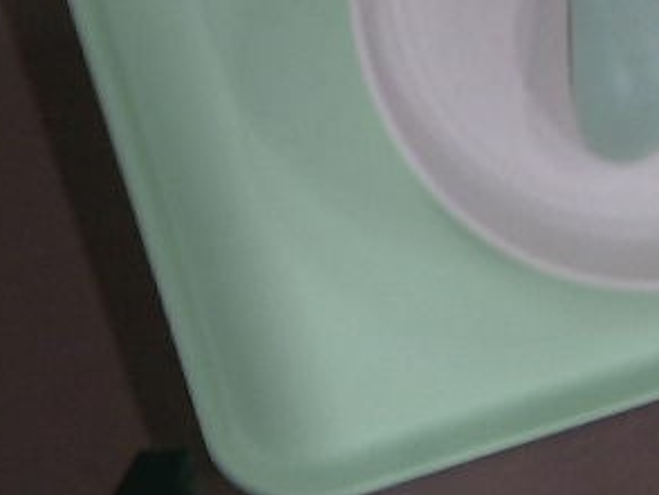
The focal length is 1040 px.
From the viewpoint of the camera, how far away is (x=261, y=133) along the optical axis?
29.8cm

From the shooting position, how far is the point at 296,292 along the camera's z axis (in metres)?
0.316

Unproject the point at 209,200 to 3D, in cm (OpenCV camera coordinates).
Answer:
(-3.4, -1.4, 30.1)

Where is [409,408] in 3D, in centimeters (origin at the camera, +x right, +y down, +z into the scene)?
(2.5, 5.1, 33.5)

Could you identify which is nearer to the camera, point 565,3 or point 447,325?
point 565,3

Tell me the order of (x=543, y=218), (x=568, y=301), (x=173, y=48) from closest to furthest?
1. (x=173, y=48)
2. (x=543, y=218)
3. (x=568, y=301)

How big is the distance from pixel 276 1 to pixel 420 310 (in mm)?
105

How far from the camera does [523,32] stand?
0.969 ft

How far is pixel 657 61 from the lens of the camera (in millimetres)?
294

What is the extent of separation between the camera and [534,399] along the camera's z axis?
1.117ft

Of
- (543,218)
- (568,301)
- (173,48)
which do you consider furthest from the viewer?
(568,301)

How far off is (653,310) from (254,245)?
0.132 meters

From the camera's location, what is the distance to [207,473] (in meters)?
0.336

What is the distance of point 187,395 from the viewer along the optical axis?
0.309 m

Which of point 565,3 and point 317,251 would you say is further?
point 317,251

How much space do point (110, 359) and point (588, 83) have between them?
0.159 metres

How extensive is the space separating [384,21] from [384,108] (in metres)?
0.024

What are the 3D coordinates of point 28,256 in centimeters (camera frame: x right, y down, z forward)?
(-8.3, 0.2, 29.5)

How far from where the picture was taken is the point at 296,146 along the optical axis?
0.301 meters

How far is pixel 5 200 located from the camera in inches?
11.39

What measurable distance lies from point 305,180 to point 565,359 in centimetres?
10.6

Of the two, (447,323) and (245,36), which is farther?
(447,323)

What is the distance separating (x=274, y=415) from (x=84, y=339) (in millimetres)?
62
